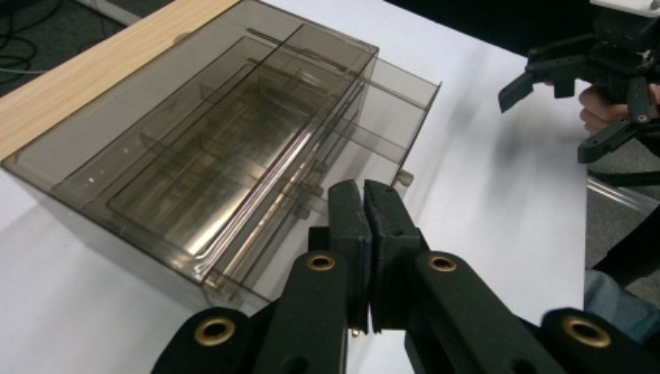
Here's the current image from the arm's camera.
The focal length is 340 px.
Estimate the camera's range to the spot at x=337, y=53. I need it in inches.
It's roughly 11.3 inches from the lens.

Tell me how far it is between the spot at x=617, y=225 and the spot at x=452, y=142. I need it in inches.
About 48.8 inches.

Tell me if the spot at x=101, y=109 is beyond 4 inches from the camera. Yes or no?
yes

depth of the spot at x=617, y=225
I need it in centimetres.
121.5 centimetres or so.

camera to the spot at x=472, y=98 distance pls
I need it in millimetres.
Its depth is about 433 millimetres.

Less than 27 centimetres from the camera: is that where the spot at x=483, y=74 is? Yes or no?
no

